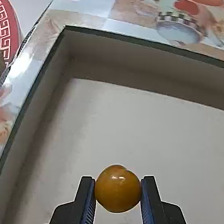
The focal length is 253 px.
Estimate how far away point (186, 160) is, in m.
0.172
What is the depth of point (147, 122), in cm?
18.3
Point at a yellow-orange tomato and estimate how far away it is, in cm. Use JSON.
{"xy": [118, 188], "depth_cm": 11.0}
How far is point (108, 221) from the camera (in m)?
0.155
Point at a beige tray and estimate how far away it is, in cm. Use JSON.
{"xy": [181, 73], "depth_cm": 18.8}
